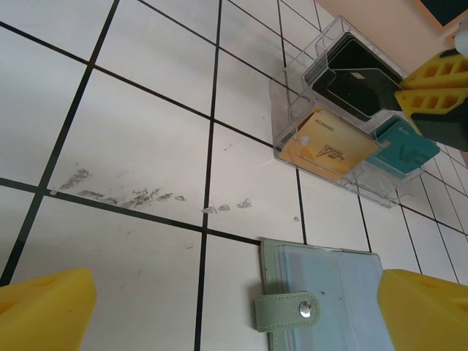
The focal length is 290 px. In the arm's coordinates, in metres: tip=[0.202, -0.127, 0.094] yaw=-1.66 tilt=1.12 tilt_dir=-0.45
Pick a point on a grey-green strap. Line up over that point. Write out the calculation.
Grey-green strap: at (287, 311)
Spot straight below the gripper: (141, 308)
Offset right in the picture ~ 0.087 m
Offset up in the picture ~ 0.003 m
Picture right, in the arm's axes = (cos(yaw), sin(yaw)) = (cos(-1.66), sin(-1.66)) = (-0.089, -0.996)
Picture up, in the arm's axes = (-sin(yaw), cos(yaw)) = (0.996, -0.089)
Move = offset right * picture right + offset up * picture up = 0.087 * (-0.089, -0.996) + 0.003 * (0.996, -0.089) = (-0.005, -0.087) m
Target = tip + move = (0.202, -0.127) + (-0.005, -0.087) = (0.197, -0.214) m
Distance to move = sqrt((-0.005)**2 + (-0.087)**2) = 0.087 m
Already lined up (within 0.02 m)? 0.087 >= 0.02, so no
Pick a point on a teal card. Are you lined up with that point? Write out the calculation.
Teal card: at (401, 150)
Spot straight below the gripper: (141, 308)
Offset right in the picture ~ 0.246 m
Offset up in the picture ~ 0.173 m
Picture right, in the arm's axes = (cos(yaw), sin(yaw)) = (cos(-1.66), sin(-1.66)) = (-0.089, -0.996)
Picture up, in the arm's axes = (-sin(yaw), cos(yaw)) = (0.996, -0.089)
Move = offset right * picture right + offset up * picture up = 0.246 * (-0.089, -0.996) + 0.173 * (0.996, -0.089) = (0.150, -0.260) m
Target = tip + move = (0.202, -0.127) + (0.150, -0.260) = (0.352, -0.387) m
Distance to move = sqrt(0.150**2 + (-0.260)**2) = 0.300 m
Lined up (within 0.02 m)? 0.300 >= 0.02, so no
